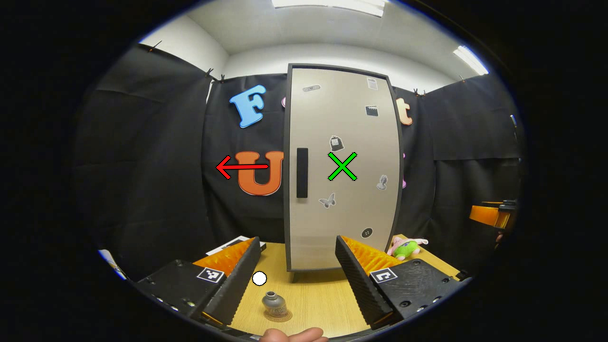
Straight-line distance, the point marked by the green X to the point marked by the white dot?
Roughly 604 mm
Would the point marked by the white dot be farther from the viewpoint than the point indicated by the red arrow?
Nope
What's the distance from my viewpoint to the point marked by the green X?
Roughly 419 mm
